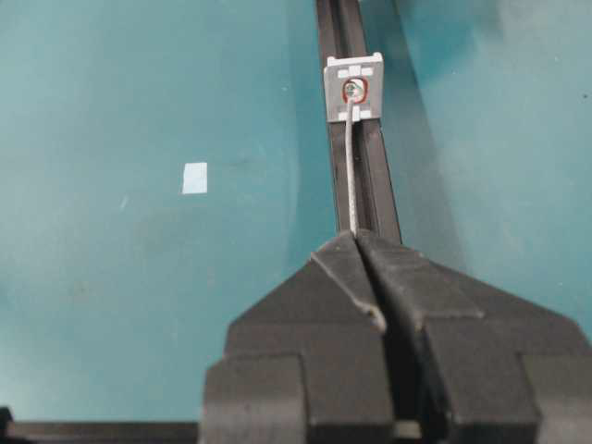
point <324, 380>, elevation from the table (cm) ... 14.0
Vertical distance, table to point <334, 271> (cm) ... 11.6
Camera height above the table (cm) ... 19.9
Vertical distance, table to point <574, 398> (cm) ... 13.9
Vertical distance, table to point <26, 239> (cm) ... 0.0
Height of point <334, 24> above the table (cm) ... 3.7
